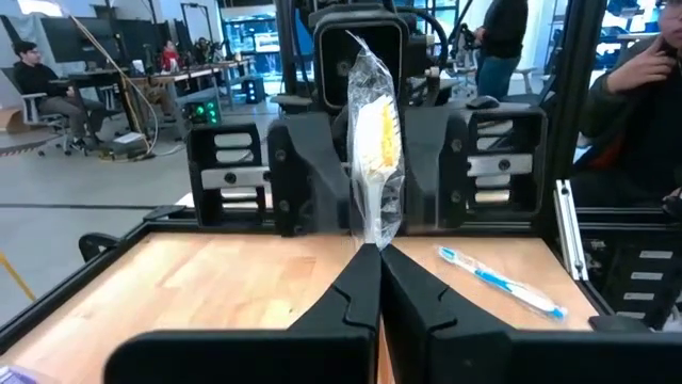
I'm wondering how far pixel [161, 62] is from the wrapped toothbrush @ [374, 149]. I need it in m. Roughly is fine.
5.1
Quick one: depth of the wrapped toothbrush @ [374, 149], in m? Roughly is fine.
0.1
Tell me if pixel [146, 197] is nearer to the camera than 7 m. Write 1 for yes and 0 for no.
1
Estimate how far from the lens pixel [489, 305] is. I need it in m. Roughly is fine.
0.4
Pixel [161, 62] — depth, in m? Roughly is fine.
4.3
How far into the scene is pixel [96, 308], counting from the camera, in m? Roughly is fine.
0.5
